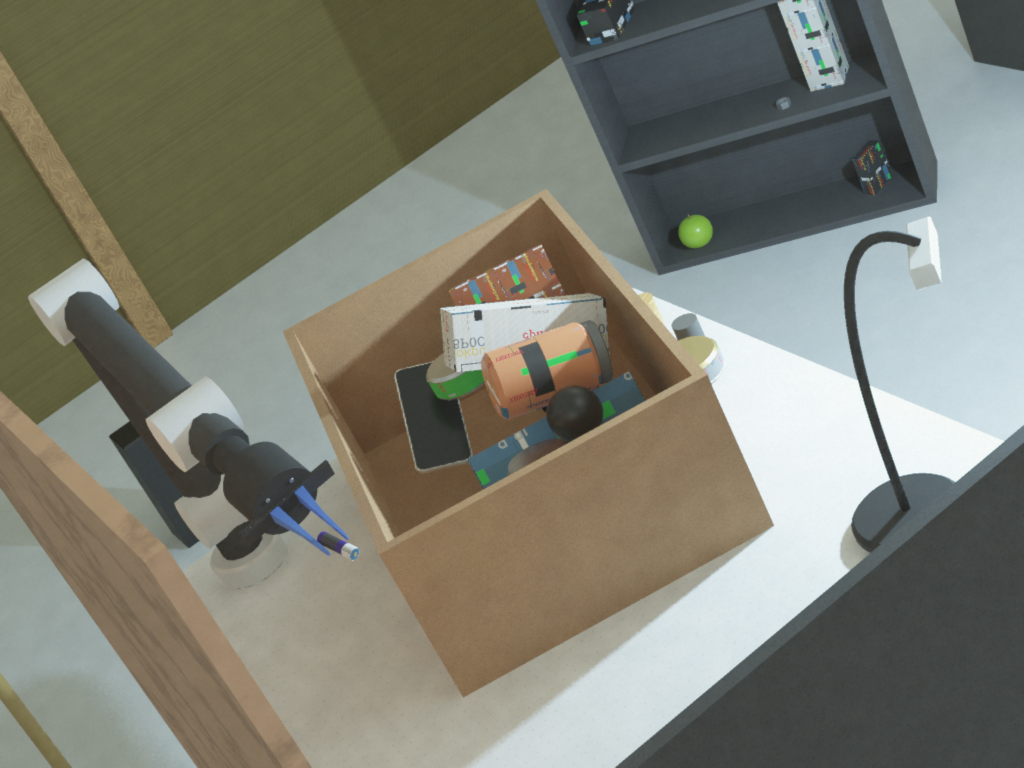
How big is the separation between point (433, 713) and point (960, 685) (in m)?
0.580

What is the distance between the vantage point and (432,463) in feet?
8.084

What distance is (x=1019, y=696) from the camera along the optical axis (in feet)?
6.757

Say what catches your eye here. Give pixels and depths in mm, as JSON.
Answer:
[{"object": "ball", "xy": [574, 412], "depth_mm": 2231}, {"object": "phone", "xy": [431, 422], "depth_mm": 2493}]

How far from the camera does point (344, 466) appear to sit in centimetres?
225.1

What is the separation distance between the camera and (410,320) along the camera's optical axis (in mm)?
2626

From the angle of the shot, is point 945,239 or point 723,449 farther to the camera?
point 945,239

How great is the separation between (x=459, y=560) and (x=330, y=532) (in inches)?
19.71

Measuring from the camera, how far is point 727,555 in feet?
7.205

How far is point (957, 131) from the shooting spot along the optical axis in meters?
4.224

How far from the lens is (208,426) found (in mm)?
2193

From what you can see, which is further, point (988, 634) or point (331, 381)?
point (331, 381)

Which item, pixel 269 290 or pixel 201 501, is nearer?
pixel 201 501

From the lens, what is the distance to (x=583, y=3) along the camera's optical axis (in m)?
4.085

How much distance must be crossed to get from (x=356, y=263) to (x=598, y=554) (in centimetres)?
285.5

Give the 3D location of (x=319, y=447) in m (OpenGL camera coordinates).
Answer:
(-0.420, -0.138, -4.260)

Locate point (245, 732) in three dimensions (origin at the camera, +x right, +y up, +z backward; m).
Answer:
(-0.232, -0.303, -1.699)

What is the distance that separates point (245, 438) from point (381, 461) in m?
0.470
